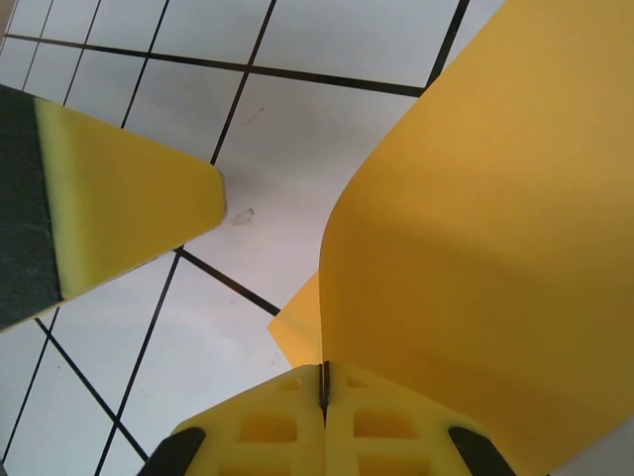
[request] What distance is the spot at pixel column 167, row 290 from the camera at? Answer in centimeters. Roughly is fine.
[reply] About 21 centimeters
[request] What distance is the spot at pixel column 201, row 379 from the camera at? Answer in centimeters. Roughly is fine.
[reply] About 18 centimeters
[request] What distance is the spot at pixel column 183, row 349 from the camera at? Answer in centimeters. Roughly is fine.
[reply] About 19 centimeters
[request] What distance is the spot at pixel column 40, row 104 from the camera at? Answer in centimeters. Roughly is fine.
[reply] About 7 centimeters
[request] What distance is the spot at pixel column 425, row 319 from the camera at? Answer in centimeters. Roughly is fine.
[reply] About 13 centimeters
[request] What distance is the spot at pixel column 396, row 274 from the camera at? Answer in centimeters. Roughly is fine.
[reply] About 14 centimeters
